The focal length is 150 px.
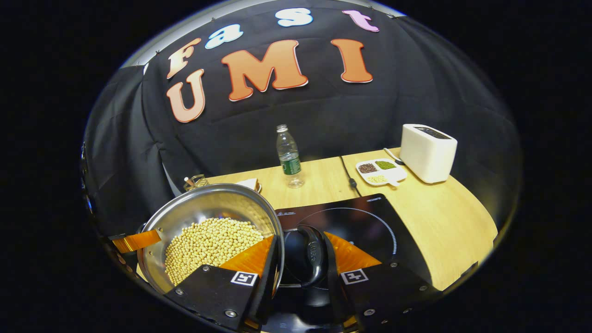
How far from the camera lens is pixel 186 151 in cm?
66.6

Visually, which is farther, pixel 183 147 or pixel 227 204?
pixel 183 147

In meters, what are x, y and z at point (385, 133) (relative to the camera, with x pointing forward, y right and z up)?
(0.628, 0.448, 0.210)

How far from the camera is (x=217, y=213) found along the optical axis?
236 mm

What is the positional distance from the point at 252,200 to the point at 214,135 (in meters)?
0.610

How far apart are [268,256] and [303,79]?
663 mm

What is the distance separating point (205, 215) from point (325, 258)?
0.245 meters

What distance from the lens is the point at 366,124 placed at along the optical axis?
2.014 feet

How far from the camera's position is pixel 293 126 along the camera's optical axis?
0.635 meters

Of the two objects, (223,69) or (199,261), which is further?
(223,69)

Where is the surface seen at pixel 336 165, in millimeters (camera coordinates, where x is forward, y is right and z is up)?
(575, 157, 22)

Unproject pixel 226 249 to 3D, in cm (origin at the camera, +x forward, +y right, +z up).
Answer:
(17.5, -10.7, -13.7)

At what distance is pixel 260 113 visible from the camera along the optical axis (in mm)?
597

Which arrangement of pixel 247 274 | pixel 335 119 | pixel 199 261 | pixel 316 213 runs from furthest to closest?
pixel 335 119 → pixel 316 213 → pixel 199 261 → pixel 247 274

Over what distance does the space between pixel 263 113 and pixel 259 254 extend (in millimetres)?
628

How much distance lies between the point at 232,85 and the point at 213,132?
0.904ft

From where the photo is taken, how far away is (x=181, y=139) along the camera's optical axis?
624 millimetres

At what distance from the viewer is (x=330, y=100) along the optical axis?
567mm

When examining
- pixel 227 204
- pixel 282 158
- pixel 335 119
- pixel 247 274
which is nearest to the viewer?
pixel 247 274

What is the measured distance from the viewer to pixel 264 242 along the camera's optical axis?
12.1 cm

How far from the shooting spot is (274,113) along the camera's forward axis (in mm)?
600

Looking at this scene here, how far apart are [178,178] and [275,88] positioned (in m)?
0.871
